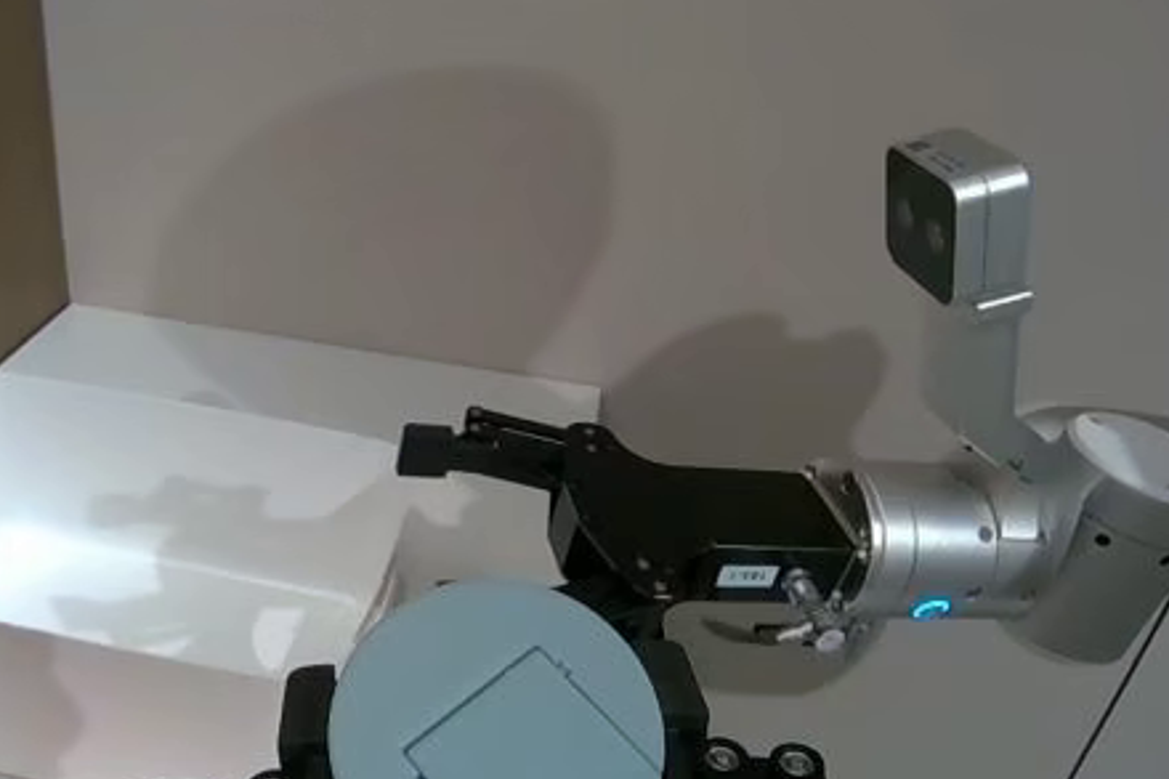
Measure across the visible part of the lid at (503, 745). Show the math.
Physical size ~ 5.0 cm
Edge pixels: (331, 762), (662, 730)
Apparent size = sqrt((662 - 331)**2 + (762 - 730)**2) = 333 px
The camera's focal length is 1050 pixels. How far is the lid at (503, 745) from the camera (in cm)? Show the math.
Distance = focal length * physical size / apparent size = 1050 * 5.0 / 333 = 15.8 cm
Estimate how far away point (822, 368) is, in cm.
89.5
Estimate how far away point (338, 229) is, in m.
0.901
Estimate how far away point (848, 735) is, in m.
1.072
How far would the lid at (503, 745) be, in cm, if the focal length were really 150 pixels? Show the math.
Distance = focal length * physical size / apparent size = 150 * 5.0 / 333 = 2.3 cm
